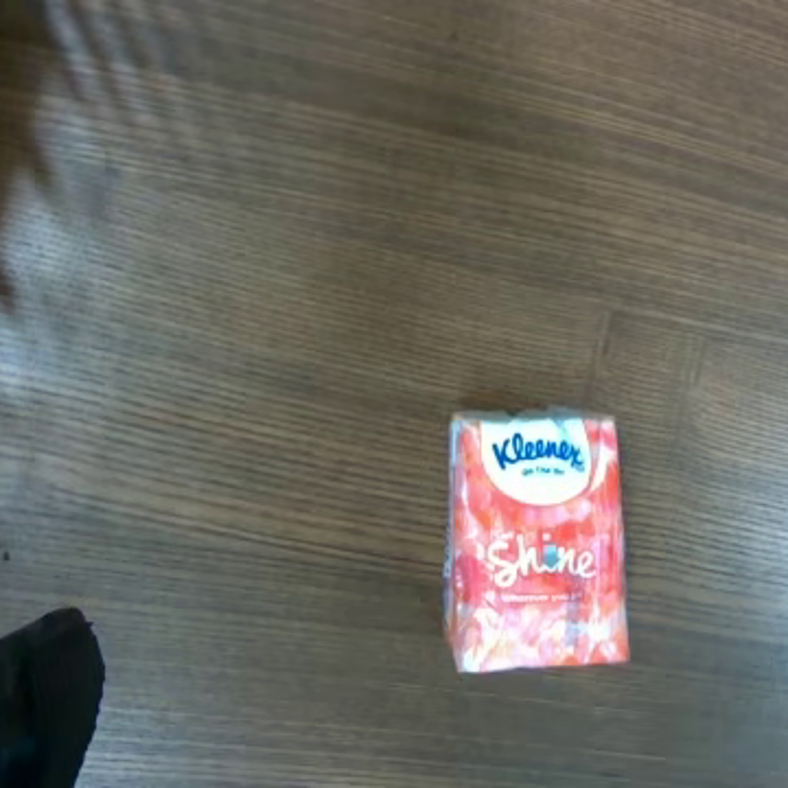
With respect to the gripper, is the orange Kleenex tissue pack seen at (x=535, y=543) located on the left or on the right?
right

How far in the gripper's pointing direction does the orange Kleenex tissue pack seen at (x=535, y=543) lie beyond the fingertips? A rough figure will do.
around 10 cm

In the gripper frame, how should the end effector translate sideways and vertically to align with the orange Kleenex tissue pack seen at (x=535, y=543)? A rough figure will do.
2 cm to the right and 6 cm down

